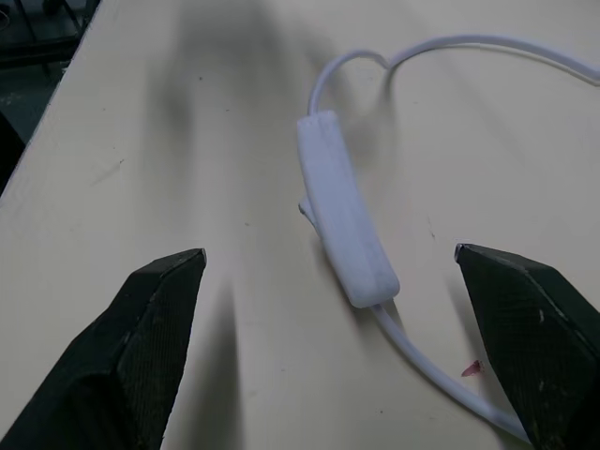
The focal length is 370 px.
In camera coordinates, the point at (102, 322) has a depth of 2.5 in.
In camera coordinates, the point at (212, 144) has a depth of 6.8 in.
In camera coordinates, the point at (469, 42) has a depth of 8.7 in.
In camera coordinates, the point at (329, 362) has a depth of 4.4 in.
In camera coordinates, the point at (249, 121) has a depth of 7.1 in.
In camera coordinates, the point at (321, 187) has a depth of 4.3 in.
